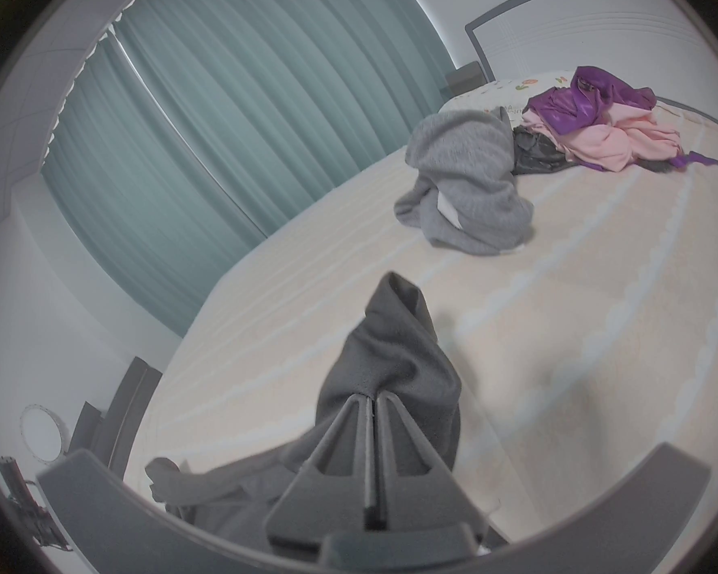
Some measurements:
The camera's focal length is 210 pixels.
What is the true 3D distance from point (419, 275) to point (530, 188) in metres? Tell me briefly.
distance from point (419, 275) to point (530, 188) is roughly 0.200m
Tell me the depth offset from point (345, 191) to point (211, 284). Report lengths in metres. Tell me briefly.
From the viewpoint, point (211, 284) is farther than point (345, 191) by approximately 0.777m.
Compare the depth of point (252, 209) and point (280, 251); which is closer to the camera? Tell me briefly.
The nearer to the camera, of point (252, 209) and point (280, 251), is point (280, 251).
